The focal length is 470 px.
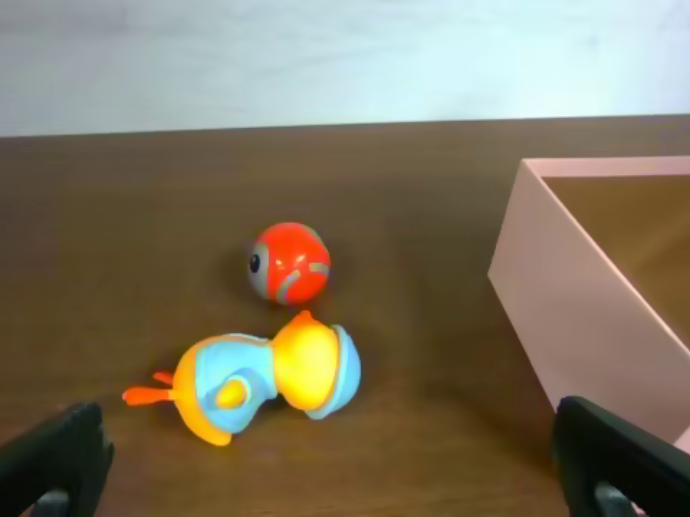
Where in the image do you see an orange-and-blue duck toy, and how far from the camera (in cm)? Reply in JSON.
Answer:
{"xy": [258, 381], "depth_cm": 23.9}

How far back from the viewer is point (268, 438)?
0.260 meters

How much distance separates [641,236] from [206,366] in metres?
0.321

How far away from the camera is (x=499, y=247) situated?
35.2 cm

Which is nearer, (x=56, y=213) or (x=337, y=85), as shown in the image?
(x=56, y=213)

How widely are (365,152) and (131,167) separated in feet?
0.870

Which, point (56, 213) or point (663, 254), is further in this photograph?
point (56, 213)

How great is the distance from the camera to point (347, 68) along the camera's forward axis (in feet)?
1.905

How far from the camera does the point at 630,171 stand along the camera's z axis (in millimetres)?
317

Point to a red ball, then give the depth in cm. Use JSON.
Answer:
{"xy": [291, 264], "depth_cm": 30.9}

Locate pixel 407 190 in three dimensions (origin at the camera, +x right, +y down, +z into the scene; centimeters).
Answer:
(6.4, -7.0, 48.1)

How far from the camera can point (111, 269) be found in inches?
14.74

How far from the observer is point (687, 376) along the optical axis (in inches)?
7.18

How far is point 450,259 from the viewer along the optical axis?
392 millimetres

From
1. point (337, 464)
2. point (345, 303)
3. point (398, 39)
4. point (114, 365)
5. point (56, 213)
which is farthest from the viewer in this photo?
point (398, 39)

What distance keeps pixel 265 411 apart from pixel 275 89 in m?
0.436

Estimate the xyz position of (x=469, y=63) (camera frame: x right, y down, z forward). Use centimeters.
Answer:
(15.8, -24.8, 59.6)

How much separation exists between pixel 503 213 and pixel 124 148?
43.8 cm

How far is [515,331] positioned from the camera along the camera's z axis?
1.080 ft
